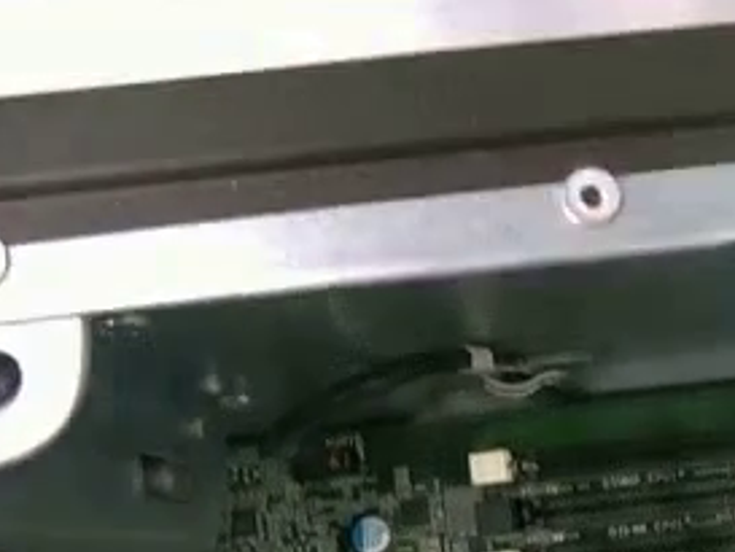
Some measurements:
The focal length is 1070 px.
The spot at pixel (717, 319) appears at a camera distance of 18.5 cm.
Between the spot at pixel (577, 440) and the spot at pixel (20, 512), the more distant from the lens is the spot at pixel (577, 440).
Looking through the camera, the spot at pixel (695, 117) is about 8.8 cm away.
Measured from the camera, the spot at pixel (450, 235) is 8.9 cm away.
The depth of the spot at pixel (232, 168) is 9.2 cm.
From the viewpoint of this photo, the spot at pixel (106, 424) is 13.4 cm away.
